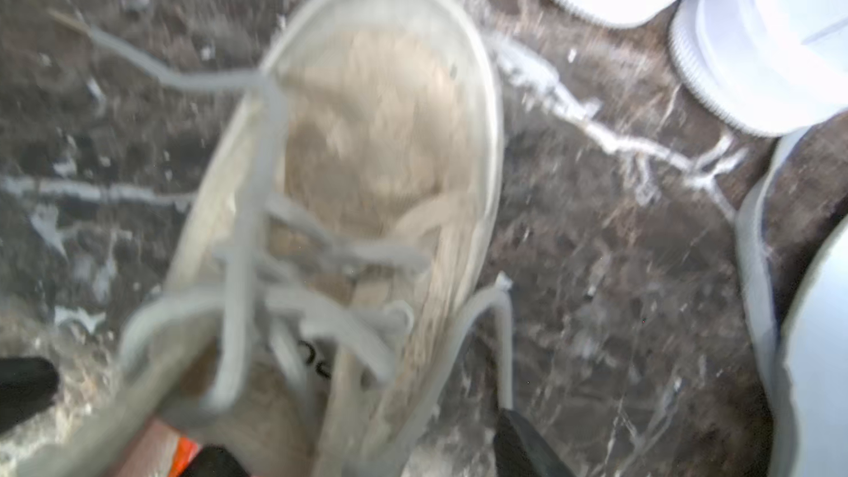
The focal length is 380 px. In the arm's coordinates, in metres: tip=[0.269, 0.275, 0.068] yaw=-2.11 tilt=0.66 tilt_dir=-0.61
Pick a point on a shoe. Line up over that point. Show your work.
Shoe: at (789, 34)
Spot straight below the gripper: (366, 381)
Error right in the picture ≈ 0.145 m
Error up in the picture ≈ 0.116 m
Picture right, in the arm's axes = (cos(yaw), sin(yaw)) = (cos(-2.11), sin(-2.11)) = (-0.513, -0.858)
Picture up, in the arm's axes = (-sin(yaw), cos(yaw)) = (0.858, -0.513)
Move = error right · picture right + error up · picture up = 0.145 · (-0.513, -0.858) + 0.116 · (0.858, -0.513) = (0.025, -0.184) m
Target = tip + move = (0.269, 0.275) + (0.025, -0.184) = (0.294, 0.091) m
Distance to move = √(0.025² + (-0.184)²) = 0.186 m
Lined up already (within 0.02 m)? 0.186 ≥ 0.02, so no
